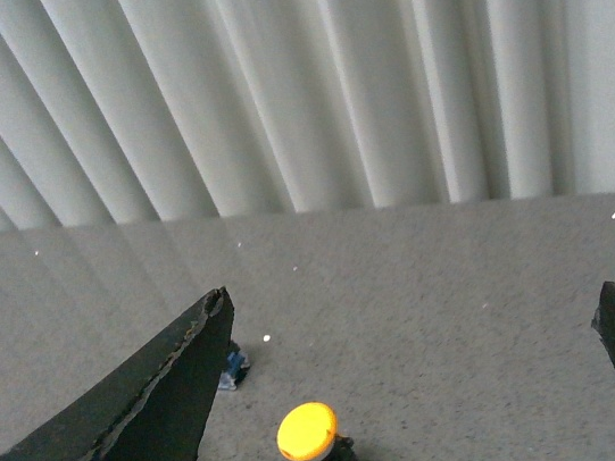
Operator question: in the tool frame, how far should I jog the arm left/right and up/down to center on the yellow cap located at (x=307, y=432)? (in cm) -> 4.4 centimeters to the left, 19.9 centimeters down
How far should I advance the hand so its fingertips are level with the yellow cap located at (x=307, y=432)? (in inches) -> 3.7 inches
